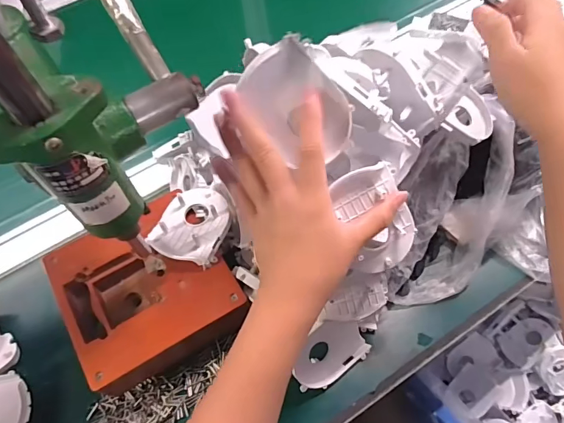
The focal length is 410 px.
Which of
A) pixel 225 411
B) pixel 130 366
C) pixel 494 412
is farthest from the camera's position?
pixel 494 412

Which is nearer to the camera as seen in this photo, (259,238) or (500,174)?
(259,238)

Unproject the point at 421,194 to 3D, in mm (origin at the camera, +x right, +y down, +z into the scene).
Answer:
(152, -16, 444)

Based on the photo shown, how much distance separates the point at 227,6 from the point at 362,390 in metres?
0.874

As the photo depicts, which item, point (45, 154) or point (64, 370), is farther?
point (64, 370)

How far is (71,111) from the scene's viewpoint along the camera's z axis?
0.229 metres

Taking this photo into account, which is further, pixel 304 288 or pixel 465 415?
pixel 465 415

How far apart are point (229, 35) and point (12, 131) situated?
845 mm

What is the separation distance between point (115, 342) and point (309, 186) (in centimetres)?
22.6

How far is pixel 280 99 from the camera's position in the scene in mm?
291

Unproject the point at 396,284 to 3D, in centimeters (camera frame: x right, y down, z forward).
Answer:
(11.9, 7.7, 41.4)

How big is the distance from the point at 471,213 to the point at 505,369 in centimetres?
34.8

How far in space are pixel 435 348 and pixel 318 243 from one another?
0.676 ft

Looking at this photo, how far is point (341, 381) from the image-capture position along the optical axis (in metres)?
0.390

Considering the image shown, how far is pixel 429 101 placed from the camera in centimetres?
33.8

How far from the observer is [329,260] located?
0.285m

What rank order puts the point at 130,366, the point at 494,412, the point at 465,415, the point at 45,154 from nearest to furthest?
the point at 45,154 < the point at 130,366 < the point at 465,415 < the point at 494,412

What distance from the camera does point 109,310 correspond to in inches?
15.87

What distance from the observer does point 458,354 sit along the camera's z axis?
64.4 cm

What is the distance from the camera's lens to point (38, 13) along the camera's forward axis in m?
0.206

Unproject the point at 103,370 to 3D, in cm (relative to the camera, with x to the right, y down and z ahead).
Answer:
(-15.3, 13.8, 34.6)

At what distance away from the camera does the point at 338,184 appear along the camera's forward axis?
0.313m

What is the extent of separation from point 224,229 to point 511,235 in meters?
0.309
